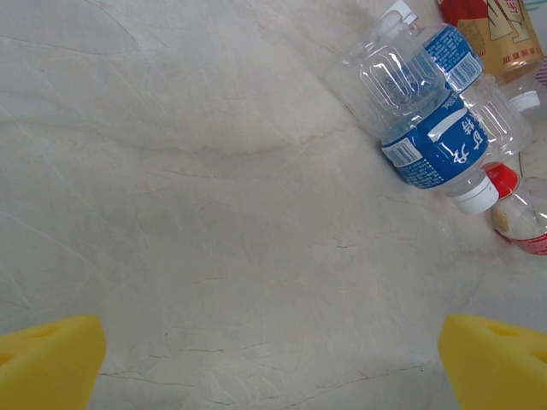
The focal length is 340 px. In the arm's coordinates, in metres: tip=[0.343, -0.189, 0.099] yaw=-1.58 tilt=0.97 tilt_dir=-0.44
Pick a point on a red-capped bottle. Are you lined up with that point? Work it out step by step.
Red-capped bottle: pixel (521, 218)
Where the gripper would land if it went straight down: (181, 337)
Error right in the picture ≈ 0.278 m
Error up in the picture ≈ 0.097 m
Picture right, in the arm's axes = (cos(yaw), sin(yaw)) = (cos(-1.58), sin(-1.58)) = (-0.009, -1.000)
Picture up, in the arm's axes = (-sin(yaw), cos(yaw)) = (1.000, -0.009)
Move = error right · picture right + error up · picture up = 0.278 · (-0.009, -1.000) + 0.097 · (1.000, -0.009) = (0.094, -0.279) m
Target = tip + move = (0.343, -0.189) + (0.094, -0.279) = (0.437, -0.468) m
Length of the move = √(0.094² + (-0.279)²) = 0.294 m
Lined up (within 0.02 m)? 0.294 ≥ 0.02, so no
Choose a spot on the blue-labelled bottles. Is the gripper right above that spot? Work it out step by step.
Blue-labelled bottles: pixel (432, 149)
Where the gripper would land if it went straight down: (181, 337)
Error right in the picture ≈ 0.147 m
Error up in the picture ≈ 0.119 m
Picture right, in the arm's axes = (cos(yaw), sin(yaw)) = (cos(-1.58), sin(-1.58)) = (-0.009, -1.000)
Picture up, in the arm's axes = (-sin(yaw), cos(yaw)) = (1.000, -0.009)
Move = error right · picture right + error up · picture up = 0.147 · (-0.009, -1.000) + 0.119 · (1.000, -0.009) = (0.118, -0.148) m
Target = tip + move = (0.343, -0.189) + (0.118, -0.148) = (0.461, -0.337) m
Length of the move = √(0.118² + (-0.148)²) = 0.189 m
Lined up (within 0.02 m)? 0.189 ≥ 0.02, so no
